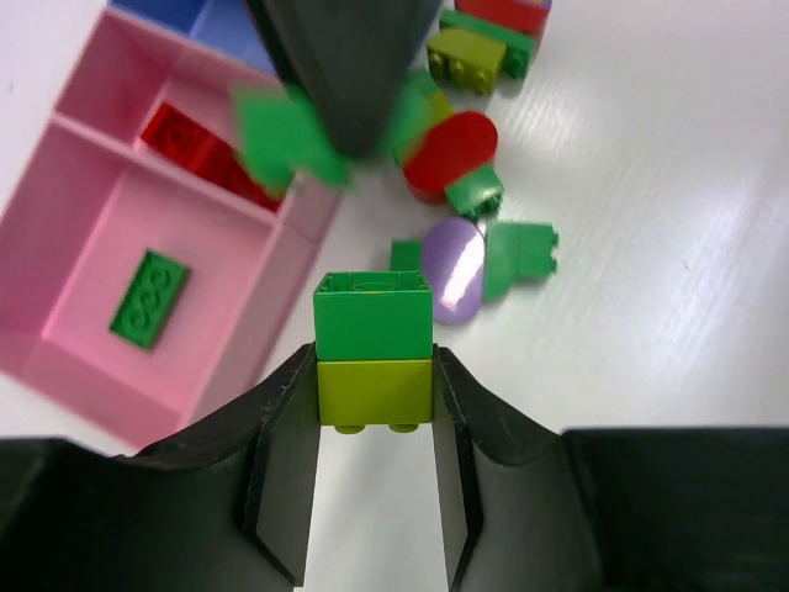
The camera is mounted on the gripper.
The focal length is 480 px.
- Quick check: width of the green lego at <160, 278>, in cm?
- 3.4cm.
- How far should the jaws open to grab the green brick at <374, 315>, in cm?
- 3.1cm.
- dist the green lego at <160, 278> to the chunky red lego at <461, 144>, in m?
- 0.223m.
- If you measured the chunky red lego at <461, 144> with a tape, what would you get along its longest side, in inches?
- 2.5in.
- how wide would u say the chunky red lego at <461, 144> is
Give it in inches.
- 1.4in.
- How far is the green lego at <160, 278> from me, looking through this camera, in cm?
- 33.4cm.
